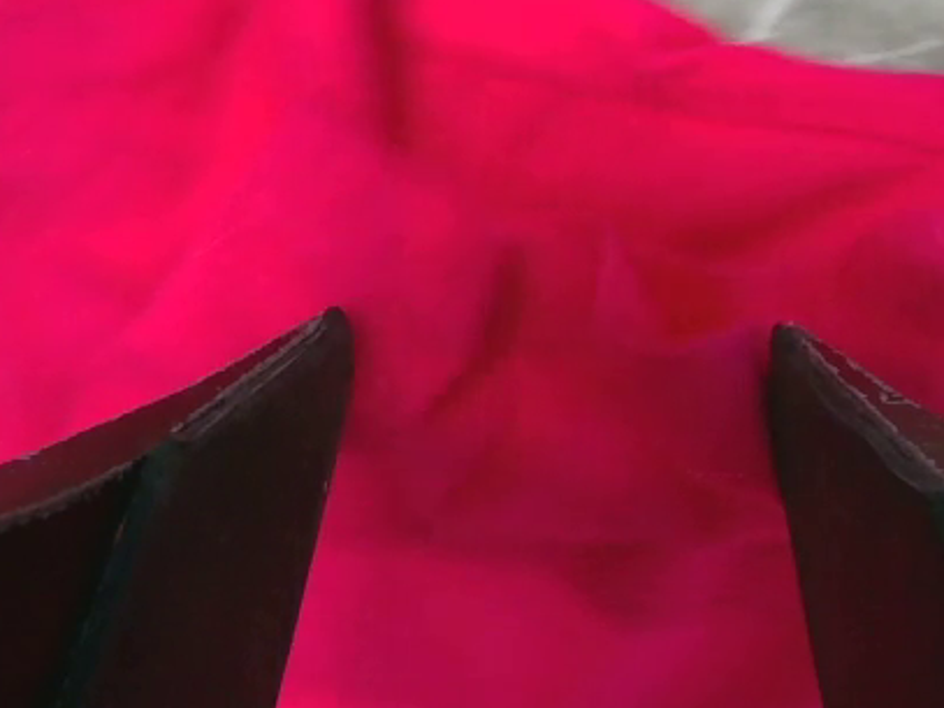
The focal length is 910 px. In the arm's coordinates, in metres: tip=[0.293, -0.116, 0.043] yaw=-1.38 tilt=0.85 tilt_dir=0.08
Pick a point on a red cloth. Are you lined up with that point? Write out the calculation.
Red cloth: at (258, 82)
Going straight down, the gripper lands at: (547, 323)
Gap right in the picture ~ -0.055 m
Gap up in the picture ~ 0.044 m
Picture right, in the arm's axes = (cos(yaw), sin(yaw)) = (cos(-1.38), sin(-1.38)) = (0.190, -0.982)
Picture up, in the arm's axes = (-sin(yaw), cos(yaw)) = (0.982, 0.190)
Move = gap right * picture right + gap up * picture up = -0.055 * (0.190, -0.982) + 0.044 * (0.982, 0.190) = (0.033, 0.062) m
New position = tip + move = (0.293, -0.116) + (0.033, 0.062) = (0.326, -0.054) m
Length of the move = sqrt(0.033**2 + 0.062**2) = 0.070 m
Lined up (within 0.02 m)? 0.070 >= 0.02, so no
